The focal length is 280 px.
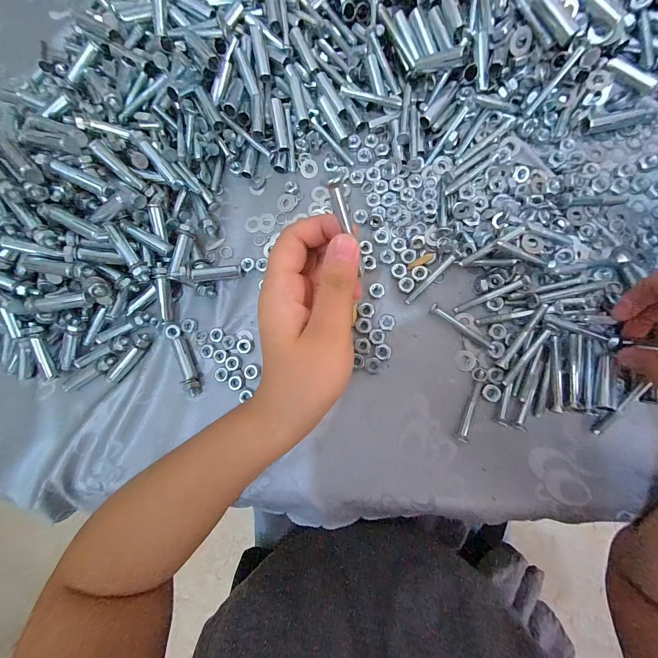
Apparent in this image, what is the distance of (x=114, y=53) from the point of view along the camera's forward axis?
0.250 metres

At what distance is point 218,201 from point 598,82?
33.8 cm

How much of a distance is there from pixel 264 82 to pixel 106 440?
0.359 m

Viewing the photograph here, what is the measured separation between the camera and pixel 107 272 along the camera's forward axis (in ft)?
0.796

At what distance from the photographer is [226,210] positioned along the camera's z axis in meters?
0.270

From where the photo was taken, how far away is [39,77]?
0.991ft

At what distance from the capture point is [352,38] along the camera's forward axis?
256 millimetres

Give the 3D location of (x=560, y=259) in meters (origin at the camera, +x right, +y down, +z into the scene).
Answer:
(0.184, -0.055, 0.223)

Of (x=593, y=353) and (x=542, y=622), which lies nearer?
(x=593, y=353)

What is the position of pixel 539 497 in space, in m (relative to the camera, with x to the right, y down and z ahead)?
(0.160, 0.128, 0.212)

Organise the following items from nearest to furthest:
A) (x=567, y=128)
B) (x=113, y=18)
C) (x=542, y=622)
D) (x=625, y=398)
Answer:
(x=625, y=398)
(x=567, y=128)
(x=113, y=18)
(x=542, y=622)

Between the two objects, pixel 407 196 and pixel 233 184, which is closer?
pixel 407 196

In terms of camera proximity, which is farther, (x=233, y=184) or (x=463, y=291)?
(x=233, y=184)

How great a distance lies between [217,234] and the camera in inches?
10.58

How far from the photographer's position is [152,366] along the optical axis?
258mm

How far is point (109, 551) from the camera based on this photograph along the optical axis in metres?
0.187

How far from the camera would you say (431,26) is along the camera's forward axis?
0.761 ft

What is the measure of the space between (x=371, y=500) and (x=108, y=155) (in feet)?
1.167

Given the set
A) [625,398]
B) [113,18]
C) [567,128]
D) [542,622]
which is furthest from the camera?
[542,622]

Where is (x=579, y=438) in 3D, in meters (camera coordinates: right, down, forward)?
(0.188, 0.082, 0.210)

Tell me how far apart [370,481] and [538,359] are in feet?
0.533

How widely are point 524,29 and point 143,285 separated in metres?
0.374

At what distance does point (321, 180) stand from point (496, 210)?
0.153 meters
